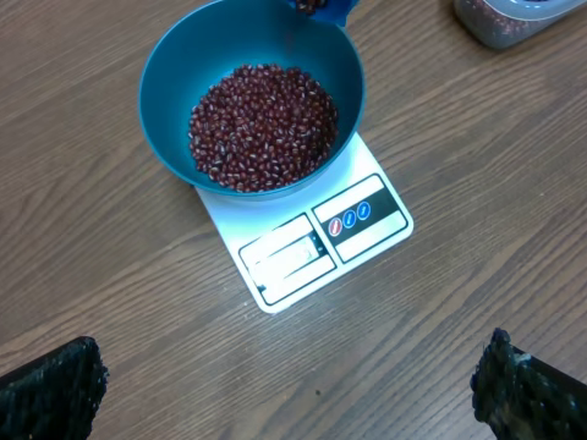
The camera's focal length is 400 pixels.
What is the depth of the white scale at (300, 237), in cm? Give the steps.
Physical size: about 15.1 cm
Edge pixels: (231, 254), (384, 174)
Apparent size = sqrt((384 - 231)^2 + (254 - 174)^2) = 173 px
Depth = focal length * physical size / apparent size = 400 * 15.1 / 173 = 34.9 cm
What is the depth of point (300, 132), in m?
0.326
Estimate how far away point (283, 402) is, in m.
0.326
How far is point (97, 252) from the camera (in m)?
0.368
